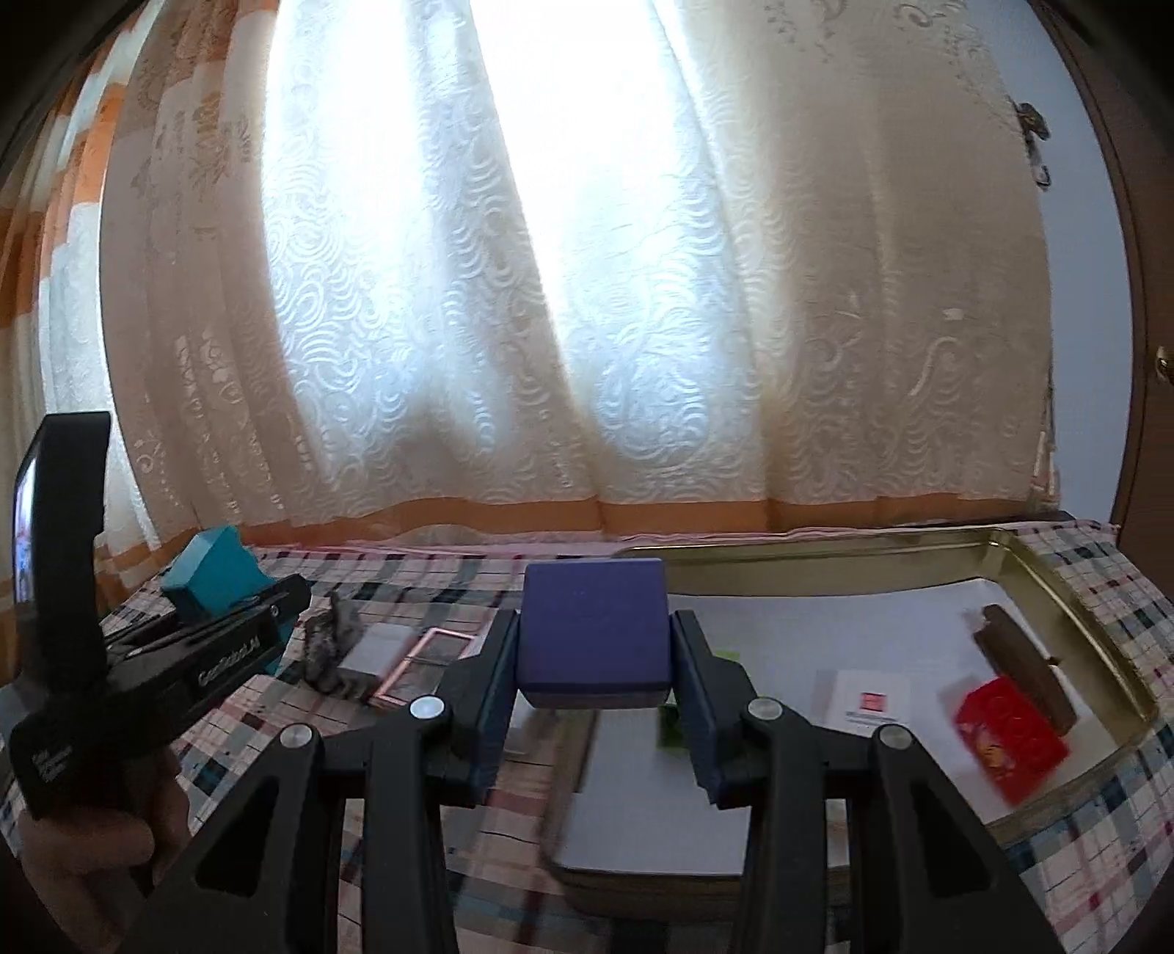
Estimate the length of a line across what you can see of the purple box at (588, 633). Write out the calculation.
Actual size ≈ 3.8 cm
Edge pixels: (520, 634), (669, 632)
Size in the image = √((669 − 520)² + (634 − 632)²) = 149 px
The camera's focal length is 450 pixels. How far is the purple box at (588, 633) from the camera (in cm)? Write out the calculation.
Distance = focal length × actual size ÷ size in the image = 450 × 3.8 ÷ 149 = 11.5 cm
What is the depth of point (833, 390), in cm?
31.1
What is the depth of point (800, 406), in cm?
32.7
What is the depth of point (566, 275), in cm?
31.2
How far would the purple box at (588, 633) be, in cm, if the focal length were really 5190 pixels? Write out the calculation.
Distance = focal length × actual size ÷ size in the image = 5190 × 3.8 ÷ 149 = 132.4 cm
